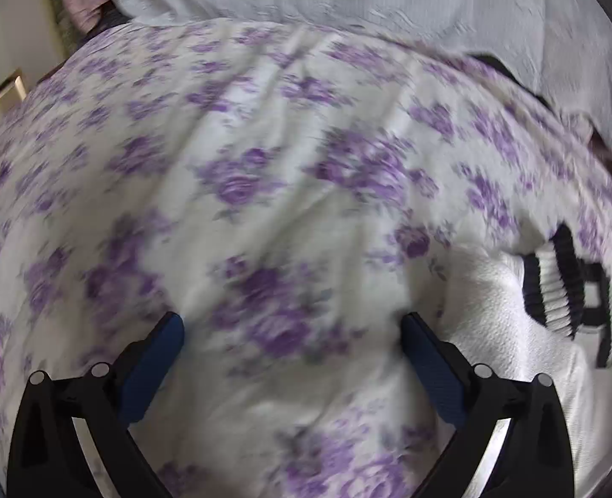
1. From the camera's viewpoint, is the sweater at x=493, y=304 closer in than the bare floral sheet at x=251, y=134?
Yep
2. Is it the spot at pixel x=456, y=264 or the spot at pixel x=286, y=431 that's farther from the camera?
The spot at pixel x=456, y=264
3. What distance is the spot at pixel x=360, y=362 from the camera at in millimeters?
Around 86 mm
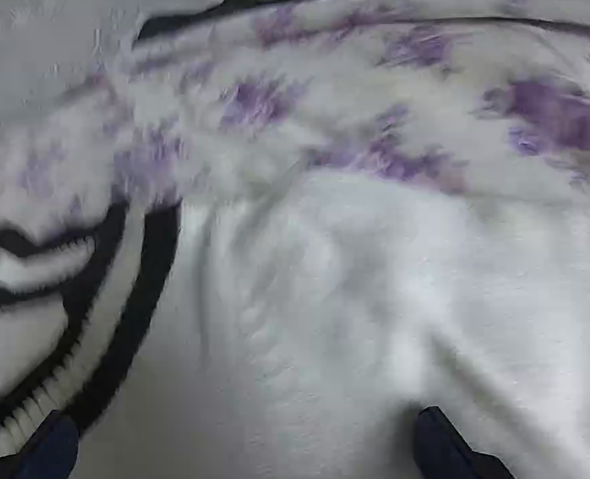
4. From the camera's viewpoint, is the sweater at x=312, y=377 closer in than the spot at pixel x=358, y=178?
Yep
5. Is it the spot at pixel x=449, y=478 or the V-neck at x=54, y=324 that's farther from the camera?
The V-neck at x=54, y=324
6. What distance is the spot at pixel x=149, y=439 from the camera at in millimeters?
Around 123 mm
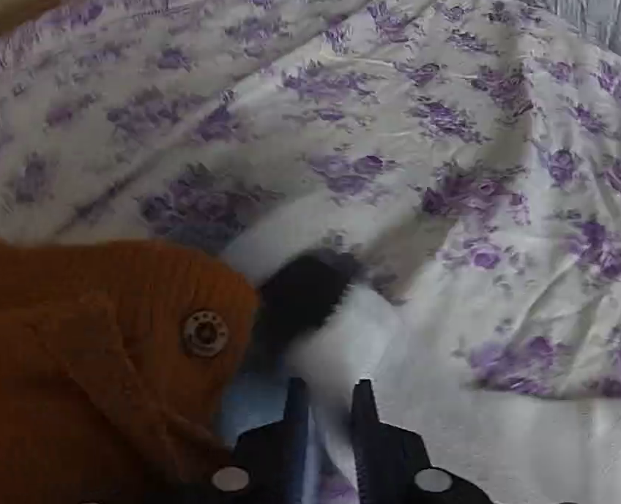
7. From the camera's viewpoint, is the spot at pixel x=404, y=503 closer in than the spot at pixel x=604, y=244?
Yep
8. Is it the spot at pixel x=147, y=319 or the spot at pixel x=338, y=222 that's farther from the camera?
The spot at pixel x=338, y=222
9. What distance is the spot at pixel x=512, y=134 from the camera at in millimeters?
Around 293 mm
